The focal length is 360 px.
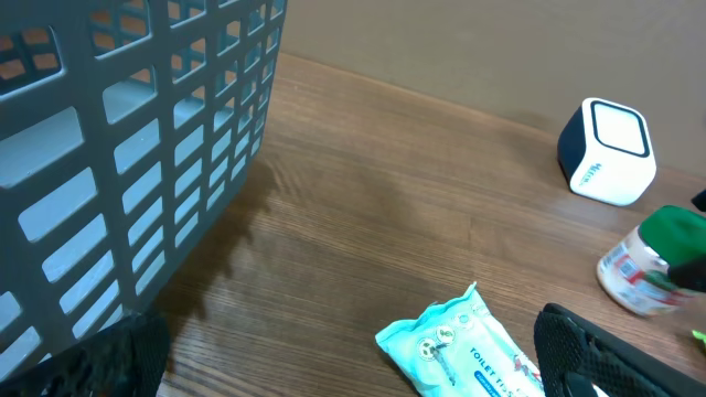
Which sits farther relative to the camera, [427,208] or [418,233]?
[427,208]

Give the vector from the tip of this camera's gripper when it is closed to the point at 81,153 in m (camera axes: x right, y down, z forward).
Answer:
(-0.086, -0.048, 0.018)

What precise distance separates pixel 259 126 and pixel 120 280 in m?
0.172

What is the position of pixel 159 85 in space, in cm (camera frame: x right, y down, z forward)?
(-7.6, -4.5, 13.9)

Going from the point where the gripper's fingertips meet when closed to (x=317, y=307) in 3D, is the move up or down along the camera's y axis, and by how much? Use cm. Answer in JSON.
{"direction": "down", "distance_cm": 4.7}

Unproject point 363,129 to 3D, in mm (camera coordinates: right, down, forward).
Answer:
(12, -92, 473)

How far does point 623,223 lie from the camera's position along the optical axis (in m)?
0.435

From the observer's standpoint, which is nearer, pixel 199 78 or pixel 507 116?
pixel 199 78

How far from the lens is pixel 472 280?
1.042 feet

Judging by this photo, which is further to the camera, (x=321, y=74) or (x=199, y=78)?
(x=321, y=74)

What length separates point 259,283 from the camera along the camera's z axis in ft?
0.890

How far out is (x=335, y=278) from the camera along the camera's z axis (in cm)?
29.0

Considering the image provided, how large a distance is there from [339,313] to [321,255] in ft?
0.183

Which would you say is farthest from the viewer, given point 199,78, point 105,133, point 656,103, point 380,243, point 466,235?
point 656,103

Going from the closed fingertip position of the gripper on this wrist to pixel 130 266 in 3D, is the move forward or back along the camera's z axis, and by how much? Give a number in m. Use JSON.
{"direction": "forward", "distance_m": 0.077}

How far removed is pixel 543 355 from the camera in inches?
3.52

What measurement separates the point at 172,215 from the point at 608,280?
1.214ft

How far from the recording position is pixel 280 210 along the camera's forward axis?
0.333m

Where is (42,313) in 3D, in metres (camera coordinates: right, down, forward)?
(-0.107, 0.039, 0.122)

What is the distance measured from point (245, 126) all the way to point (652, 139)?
0.634 meters

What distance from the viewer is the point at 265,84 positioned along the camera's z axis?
0.275m

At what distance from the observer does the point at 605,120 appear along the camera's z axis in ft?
1.515

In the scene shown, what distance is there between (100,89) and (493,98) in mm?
576

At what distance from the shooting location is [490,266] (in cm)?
33.5

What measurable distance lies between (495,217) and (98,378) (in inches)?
15.08

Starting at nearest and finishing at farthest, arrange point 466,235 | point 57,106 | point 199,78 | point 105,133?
point 57,106, point 105,133, point 199,78, point 466,235

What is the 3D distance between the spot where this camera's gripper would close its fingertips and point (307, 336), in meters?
0.168
